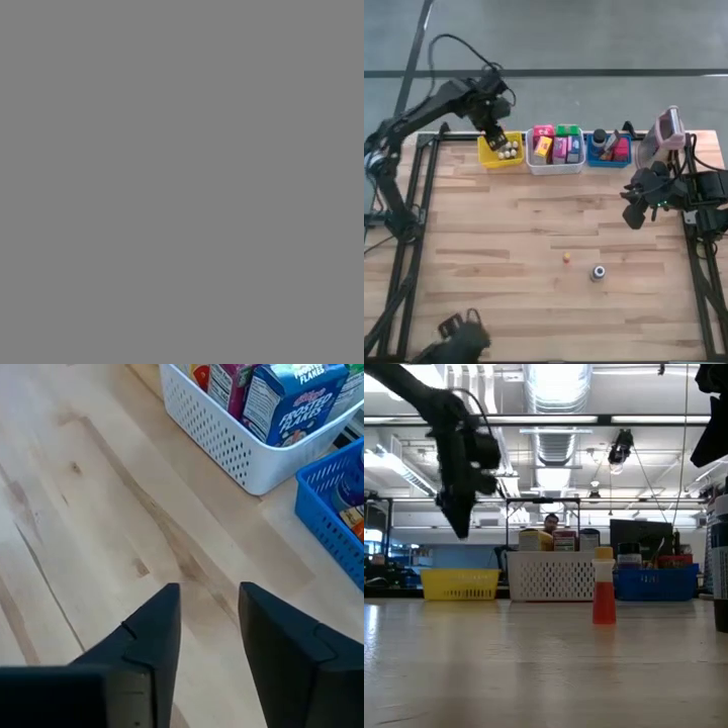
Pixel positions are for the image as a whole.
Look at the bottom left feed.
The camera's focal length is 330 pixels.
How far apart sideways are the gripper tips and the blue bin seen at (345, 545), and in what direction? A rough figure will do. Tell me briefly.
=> For the blue bin seen at (345, 545): 13 centimeters to the right.
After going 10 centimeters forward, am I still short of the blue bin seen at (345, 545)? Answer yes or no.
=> Yes.
